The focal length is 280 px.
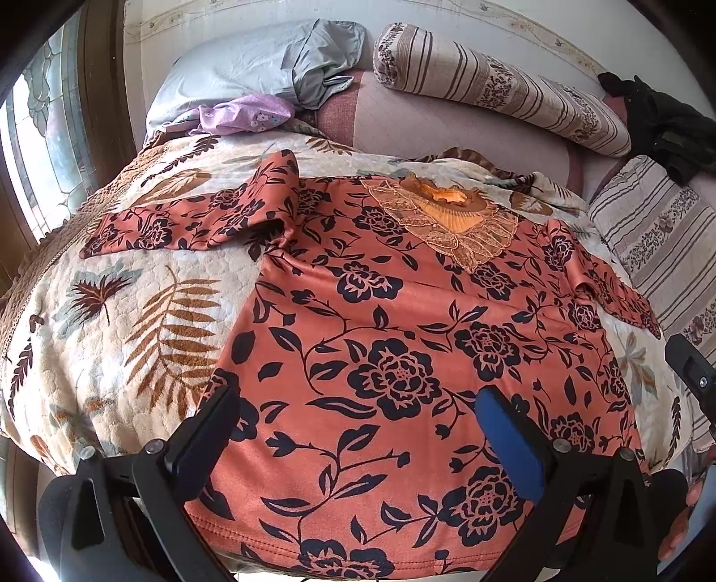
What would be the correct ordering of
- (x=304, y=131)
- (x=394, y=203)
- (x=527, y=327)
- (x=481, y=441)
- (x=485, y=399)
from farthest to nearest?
(x=304, y=131) > (x=394, y=203) > (x=527, y=327) > (x=481, y=441) > (x=485, y=399)

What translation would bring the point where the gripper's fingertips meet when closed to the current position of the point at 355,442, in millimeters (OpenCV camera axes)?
(-1, 62, 51)

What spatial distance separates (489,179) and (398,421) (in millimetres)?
603

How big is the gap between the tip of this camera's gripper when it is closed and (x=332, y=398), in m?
0.082

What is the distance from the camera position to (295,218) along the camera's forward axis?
0.295 metres

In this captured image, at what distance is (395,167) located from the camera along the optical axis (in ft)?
1.705

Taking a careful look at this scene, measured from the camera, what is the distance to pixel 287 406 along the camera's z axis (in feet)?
0.635

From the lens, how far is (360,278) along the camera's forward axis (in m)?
0.277

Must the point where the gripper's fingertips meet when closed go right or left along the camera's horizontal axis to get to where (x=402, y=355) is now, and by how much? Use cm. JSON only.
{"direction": "right", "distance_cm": 4.0}

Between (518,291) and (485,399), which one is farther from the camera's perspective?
(518,291)

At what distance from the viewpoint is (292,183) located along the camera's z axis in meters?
0.320

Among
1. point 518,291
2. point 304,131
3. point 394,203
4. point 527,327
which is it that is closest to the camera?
point 527,327

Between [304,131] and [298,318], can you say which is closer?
[298,318]

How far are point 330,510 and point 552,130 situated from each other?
87.0cm

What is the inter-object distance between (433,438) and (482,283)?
0.208m

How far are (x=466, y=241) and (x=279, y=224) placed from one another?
10.33 inches

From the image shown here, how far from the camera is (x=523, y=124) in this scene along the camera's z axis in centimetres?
50.5

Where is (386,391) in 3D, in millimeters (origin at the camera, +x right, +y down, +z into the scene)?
(23, 67, 210)

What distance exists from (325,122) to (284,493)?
715 millimetres

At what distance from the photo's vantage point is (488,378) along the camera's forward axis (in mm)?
226

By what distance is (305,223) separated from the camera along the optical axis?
34.7 cm

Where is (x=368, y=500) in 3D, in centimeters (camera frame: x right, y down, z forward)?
(0.8, 13.3, 15.7)

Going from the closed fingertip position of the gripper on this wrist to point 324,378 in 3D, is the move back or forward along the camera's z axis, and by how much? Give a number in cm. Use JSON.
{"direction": "forward", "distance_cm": 8.2}

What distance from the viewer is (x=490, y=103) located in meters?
0.456

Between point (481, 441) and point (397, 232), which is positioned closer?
point (481, 441)

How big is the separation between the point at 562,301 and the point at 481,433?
256 mm

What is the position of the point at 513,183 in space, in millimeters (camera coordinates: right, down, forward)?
(376, -298, 534)
